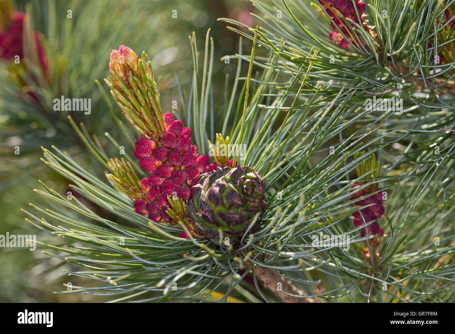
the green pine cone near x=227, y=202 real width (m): 0.04
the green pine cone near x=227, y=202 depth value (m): 0.24
